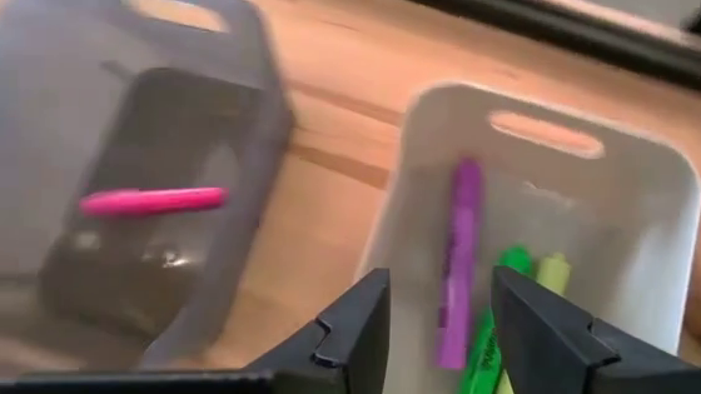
### Is the strip of image to the left of the white bin at (608, 212) narrower than the strip to its right?
A. yes
B. no
B

### Viewing the camera frame correctly, on which side of the gripper is the pink marker at (125, 202), left or right?
A. left
B. right
A

### To check whether a tray fits between them, you run a ruler from the pink marker at (125, 202) toward the green marker at (483, 364). Which way in the picture does it point, left or right?
A. left
B. right
B

